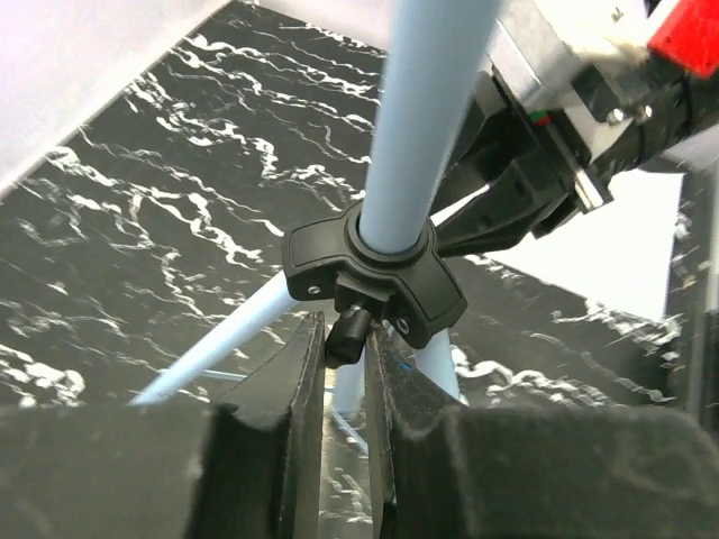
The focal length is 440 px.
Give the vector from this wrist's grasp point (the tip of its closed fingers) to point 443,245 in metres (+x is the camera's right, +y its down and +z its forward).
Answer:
(0.052, -0.033, 0.091)

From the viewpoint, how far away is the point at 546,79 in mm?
130

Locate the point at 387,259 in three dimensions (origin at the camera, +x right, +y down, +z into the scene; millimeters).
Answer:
(10, -4, 127)

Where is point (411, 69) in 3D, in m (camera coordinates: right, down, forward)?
(0.011, -0.039, 0.083)

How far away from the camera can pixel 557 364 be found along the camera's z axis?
1.382ft

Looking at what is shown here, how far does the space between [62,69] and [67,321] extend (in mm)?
289

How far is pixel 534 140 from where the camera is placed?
183 mm

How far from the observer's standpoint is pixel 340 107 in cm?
57.3

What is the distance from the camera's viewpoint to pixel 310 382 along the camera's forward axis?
89mm

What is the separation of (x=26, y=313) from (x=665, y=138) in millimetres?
502

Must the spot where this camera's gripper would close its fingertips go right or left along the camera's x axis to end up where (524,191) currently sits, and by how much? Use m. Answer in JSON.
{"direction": "right", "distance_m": 0.075}

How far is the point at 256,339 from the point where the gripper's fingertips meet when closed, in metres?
0.28

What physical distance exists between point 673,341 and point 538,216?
35.1cm

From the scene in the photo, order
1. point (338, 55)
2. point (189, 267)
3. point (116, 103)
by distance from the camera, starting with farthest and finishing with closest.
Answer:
1. point (338, 55)
2. point (116, 103)
3. point (189, 267)

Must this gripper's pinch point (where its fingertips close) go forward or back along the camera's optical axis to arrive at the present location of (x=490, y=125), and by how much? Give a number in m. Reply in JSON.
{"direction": "forward", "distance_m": 0.043}

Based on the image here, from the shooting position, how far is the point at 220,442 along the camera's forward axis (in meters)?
0.04

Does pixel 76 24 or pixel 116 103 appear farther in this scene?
pixel 116 103

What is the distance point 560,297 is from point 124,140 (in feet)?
1.72

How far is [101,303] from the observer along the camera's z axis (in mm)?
415

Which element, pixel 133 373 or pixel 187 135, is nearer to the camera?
pixel 133 373

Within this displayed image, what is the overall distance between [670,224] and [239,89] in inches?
22.05

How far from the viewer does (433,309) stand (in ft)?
0.42

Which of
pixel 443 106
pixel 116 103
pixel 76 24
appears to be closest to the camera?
pixel 443 106

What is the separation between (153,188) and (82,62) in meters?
0.18

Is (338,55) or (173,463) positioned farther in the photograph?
(338,55)

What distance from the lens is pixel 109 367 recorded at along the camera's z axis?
38.7cm

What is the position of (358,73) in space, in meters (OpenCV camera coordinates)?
(0.011, -0.277, 0.608)
